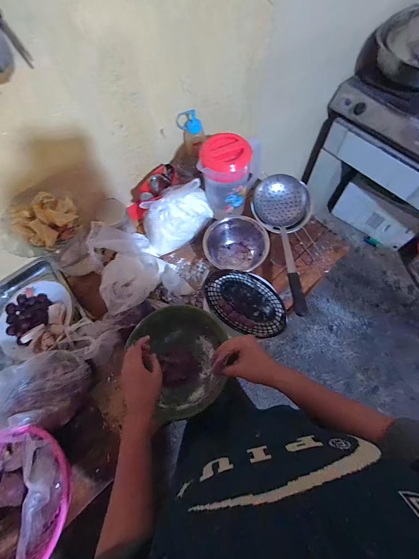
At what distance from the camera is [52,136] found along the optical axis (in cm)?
60.0

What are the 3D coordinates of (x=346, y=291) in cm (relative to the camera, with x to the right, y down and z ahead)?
(83.1, 7.5, 155.7)

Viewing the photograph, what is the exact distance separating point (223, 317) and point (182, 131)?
588mm

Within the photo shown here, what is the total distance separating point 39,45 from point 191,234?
48.7 cm

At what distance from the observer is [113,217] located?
870 millimetres

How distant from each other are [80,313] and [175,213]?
0.374 metres

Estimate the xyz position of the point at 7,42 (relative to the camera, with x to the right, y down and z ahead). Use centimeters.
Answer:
(-33.9, -39.6, 42.9)

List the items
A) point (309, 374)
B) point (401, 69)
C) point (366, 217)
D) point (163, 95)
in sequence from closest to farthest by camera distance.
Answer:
1. point (163, 95)
2. point (401, 69)
3. point (309, 374)
4. point (366, 217)

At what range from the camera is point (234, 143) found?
63.0cm

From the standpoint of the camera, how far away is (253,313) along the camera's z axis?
643 mm

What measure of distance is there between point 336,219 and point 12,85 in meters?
1.782

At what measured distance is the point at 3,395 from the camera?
1.884ft

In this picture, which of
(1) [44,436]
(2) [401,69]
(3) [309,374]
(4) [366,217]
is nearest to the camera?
(1) [44,436]

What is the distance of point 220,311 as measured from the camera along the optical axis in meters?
0.657

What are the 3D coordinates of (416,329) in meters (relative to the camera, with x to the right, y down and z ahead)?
(1.192, 0.285, 1.473)

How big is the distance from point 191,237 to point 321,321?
1063 millimetres

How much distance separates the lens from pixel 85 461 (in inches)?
23.38

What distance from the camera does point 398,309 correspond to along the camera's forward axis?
4.969 feet

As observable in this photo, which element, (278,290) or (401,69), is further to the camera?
(401,69)

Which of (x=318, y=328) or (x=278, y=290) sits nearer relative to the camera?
(x=278, y=290)

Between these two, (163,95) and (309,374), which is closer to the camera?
(163,95)

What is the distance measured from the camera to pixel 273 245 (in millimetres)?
783

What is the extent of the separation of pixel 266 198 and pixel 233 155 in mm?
199
